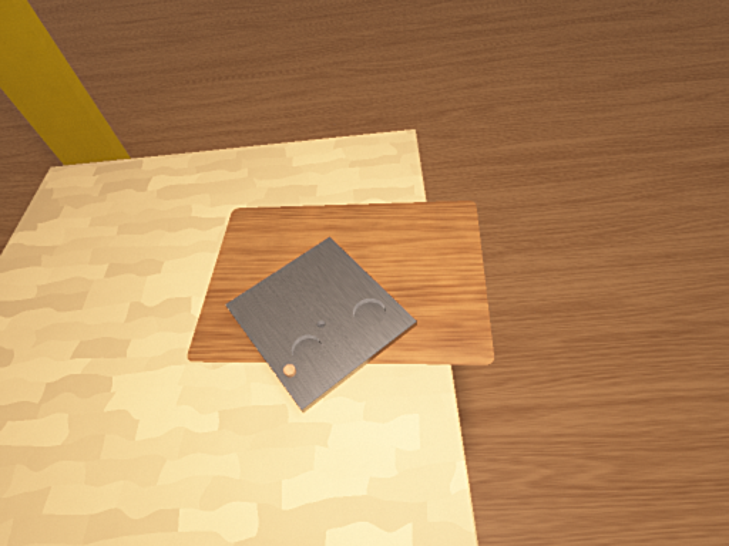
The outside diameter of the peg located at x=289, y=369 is 1.4 cm.
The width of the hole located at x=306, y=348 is 3.9 cm.
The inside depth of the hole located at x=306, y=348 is 1.0 cm.
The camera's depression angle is 54 deg.
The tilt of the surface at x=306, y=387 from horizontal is 0 deg.
